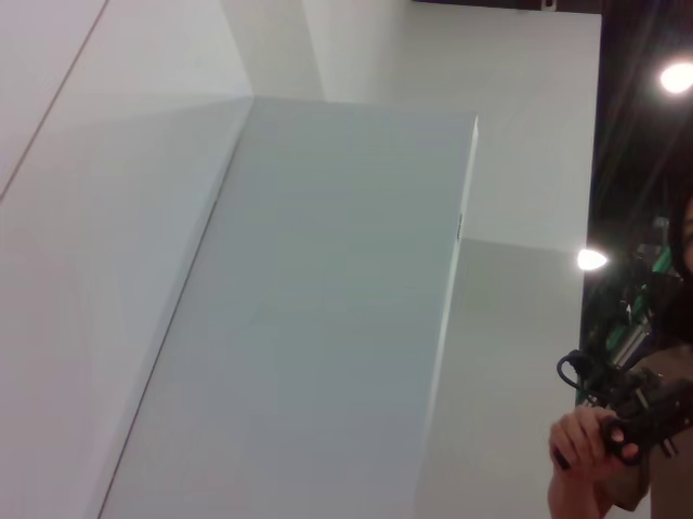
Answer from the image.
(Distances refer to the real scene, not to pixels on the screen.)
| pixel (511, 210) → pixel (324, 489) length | 145 centimetres |
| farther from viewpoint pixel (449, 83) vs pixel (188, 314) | Pixel (449, 83) |
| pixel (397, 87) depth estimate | 232 centimetres |
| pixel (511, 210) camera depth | 206 centimetres |
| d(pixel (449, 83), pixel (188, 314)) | 167 centimetres |
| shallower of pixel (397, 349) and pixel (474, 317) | Pixel (397, 349) |
